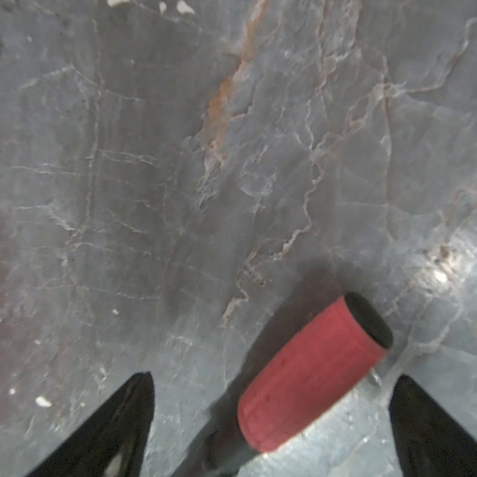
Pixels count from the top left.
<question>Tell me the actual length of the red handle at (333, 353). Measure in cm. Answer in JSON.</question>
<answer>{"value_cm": 5.8}</answer>
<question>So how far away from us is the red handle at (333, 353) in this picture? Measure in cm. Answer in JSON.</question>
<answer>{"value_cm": 9.0}</answer>
